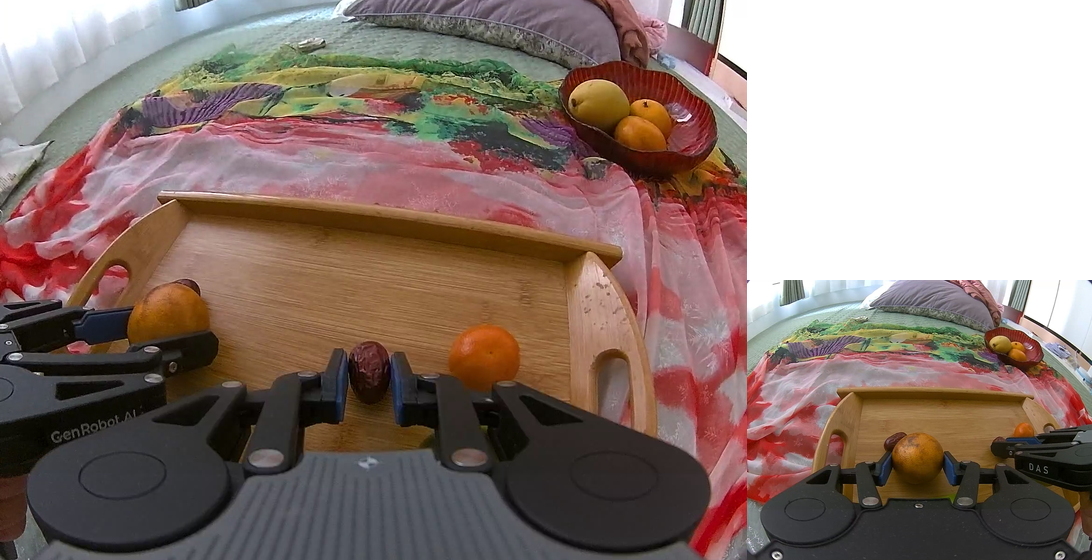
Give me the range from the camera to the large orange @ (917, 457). 12.7 cm
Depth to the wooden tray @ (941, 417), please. 23.0 cm
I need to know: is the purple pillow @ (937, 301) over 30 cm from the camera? yes
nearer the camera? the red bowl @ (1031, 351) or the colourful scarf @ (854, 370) the colourful scarf
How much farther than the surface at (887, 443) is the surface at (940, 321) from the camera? 51.3 cm
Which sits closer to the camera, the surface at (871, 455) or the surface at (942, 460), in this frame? the surface at (942, 460)
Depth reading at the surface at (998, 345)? 41.4 cm
